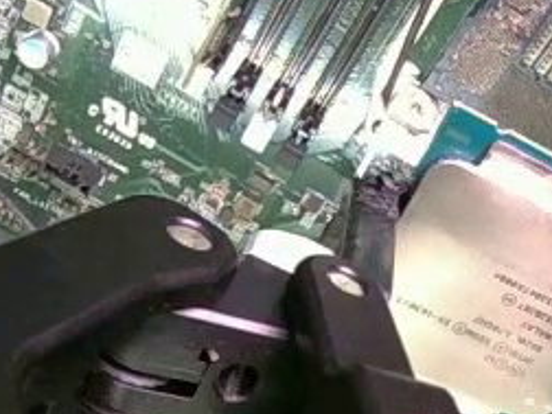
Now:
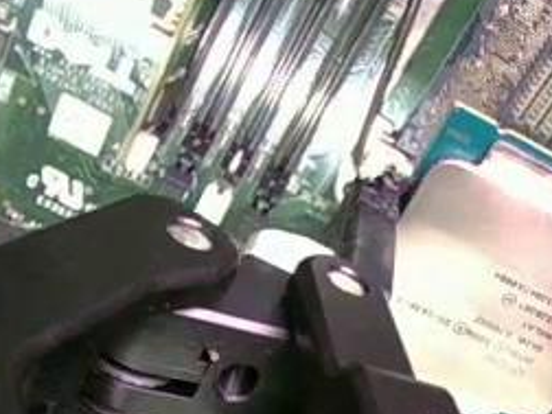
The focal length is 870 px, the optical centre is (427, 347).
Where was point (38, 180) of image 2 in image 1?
[98, 110]
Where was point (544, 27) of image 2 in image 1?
out of view
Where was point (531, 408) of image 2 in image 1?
moved
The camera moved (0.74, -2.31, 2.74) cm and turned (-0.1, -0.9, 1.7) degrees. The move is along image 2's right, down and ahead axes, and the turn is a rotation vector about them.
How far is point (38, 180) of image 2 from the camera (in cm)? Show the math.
Same point in image 1: (98, 110)
Lens distortion: small
Corrected for the turn = (98, 110) rotated by (0.1, 0.9, -1.7) degrees = (107, 119)
Parallax in x = 107 - 38 = 69 px
Pixels from centre = 107 - 427 = -320 px
Depth = (focal length * move right - pixels from centre * move ahead) / parallax = (870 * 0.74 - (-320) * 2.74) / 69 = (643.8 - (-876.8)) / 69 = 1520.6 / 69 = 22.0 cm
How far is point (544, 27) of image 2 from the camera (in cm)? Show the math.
Same point in image 1: out of view, so can't triangulate
Depth: about 19.7 cm
